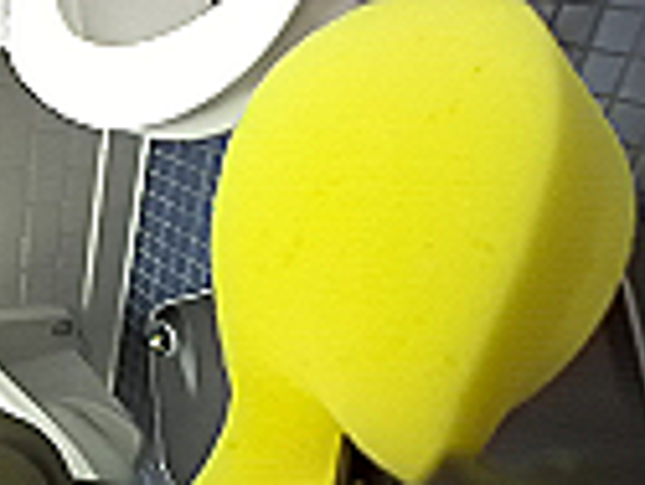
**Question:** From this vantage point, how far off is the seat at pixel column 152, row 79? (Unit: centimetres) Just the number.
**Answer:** 39.8

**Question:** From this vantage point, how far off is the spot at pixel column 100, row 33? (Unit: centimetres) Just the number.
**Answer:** 57.6

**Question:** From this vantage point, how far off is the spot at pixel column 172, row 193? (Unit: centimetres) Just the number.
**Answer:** 105.5

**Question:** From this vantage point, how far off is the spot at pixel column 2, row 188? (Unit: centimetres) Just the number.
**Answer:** 88.3

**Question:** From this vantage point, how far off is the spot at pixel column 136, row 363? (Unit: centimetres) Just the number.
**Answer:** 123.0

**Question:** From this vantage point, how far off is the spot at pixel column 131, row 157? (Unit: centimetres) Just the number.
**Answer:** 108.2

